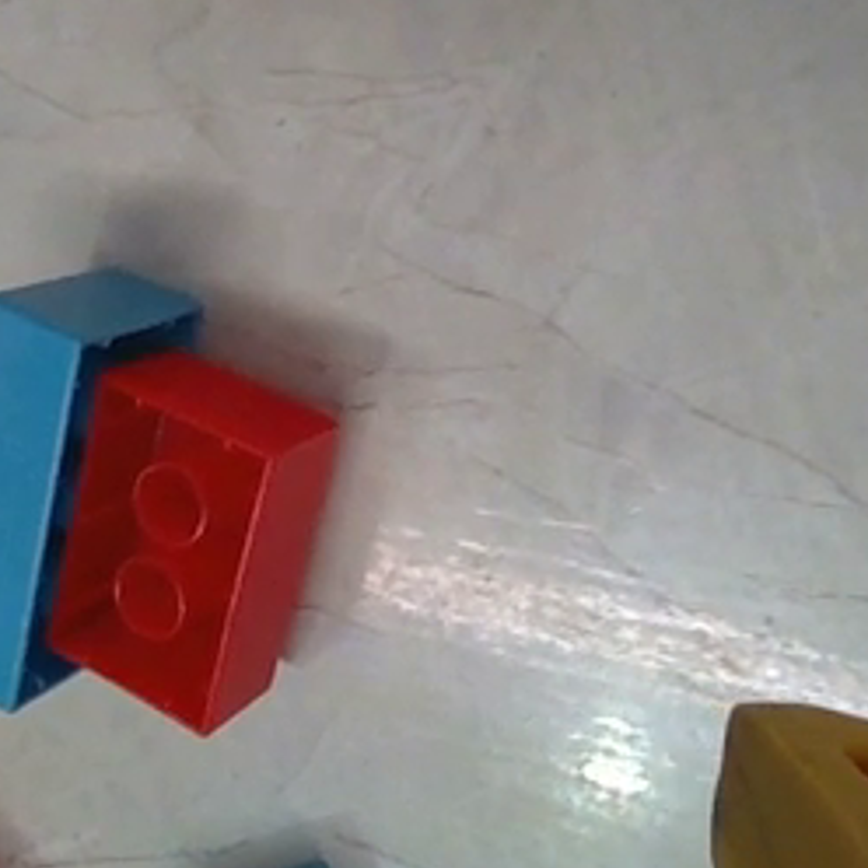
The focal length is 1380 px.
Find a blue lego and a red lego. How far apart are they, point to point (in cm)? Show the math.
Blue lego: pixel (40, 341), depth ≈ 19.8 cm
Red lego: pixel (204, 481), depth ≈ 20.0 cm
Gap in the image plane ≈ 3.1 cm
Depth gap = 20.0 − 19.8 = 0.2 cm
Total distance = √(gap in the image plane² + depth gap²) = √(3.1² + 0.2²) = 3.1 cm
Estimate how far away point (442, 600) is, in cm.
20.8
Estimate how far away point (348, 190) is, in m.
0.206
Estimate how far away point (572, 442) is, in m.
0.194
